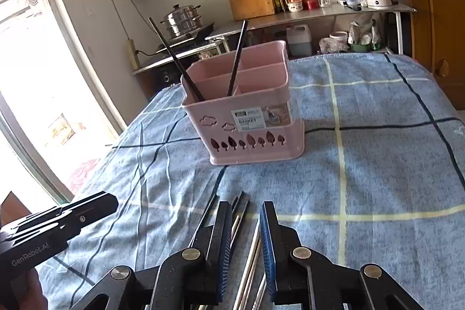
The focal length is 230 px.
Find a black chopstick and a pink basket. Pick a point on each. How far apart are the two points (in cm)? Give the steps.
Black chopstick: pixel (181, 69), depth ~ 30.7 cm
Pink basket: pixel (256, 125), depth ~ 29.5 cm
Difference in the image plane ~ 13.4 cm
Depth difference = 30.7 - 29.5 = 1.2 cm
Straight-line distance = sqrt(difference in the image plane**2 + depth difference**2) = sqrt(13.4**2 + 1.2**2) = 13.5 cm
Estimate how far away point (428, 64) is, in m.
1.010
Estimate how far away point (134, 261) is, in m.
0.254
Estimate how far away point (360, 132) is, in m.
0.306
